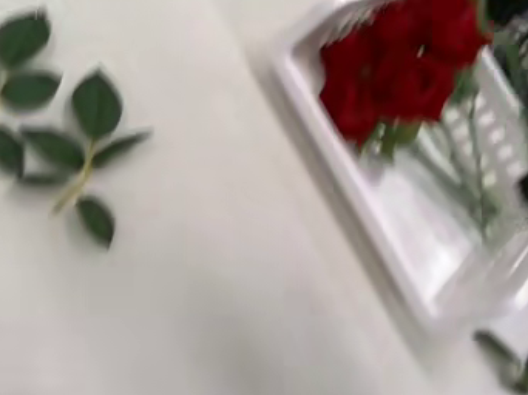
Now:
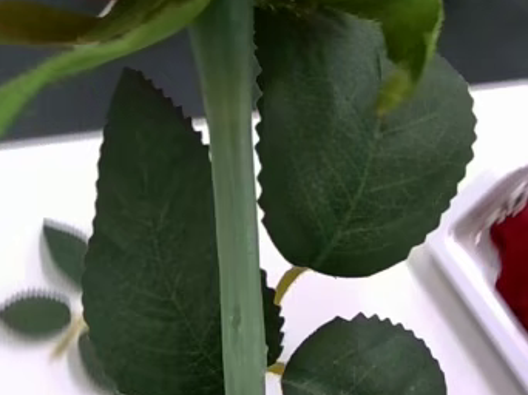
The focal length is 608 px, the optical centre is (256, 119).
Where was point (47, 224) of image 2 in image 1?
out of view
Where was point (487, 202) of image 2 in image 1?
[320, 29]
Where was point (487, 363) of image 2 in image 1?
[305, 151]
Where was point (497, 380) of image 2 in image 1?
[311, 163]
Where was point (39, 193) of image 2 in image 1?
out of view
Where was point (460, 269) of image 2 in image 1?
[293, 81]
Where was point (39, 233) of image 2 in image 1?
out of view
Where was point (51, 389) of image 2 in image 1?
out of view
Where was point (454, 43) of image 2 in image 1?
out of view
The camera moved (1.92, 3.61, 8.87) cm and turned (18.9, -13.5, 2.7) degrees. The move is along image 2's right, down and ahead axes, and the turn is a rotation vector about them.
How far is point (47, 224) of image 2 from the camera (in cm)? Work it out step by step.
In image 1: out of view, so can't triangulate
Estimated depth: about 42.6 cm
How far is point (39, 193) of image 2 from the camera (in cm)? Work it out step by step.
In image 1: out of view, so can't triangulate
Estimated depth: about 44.4 cm
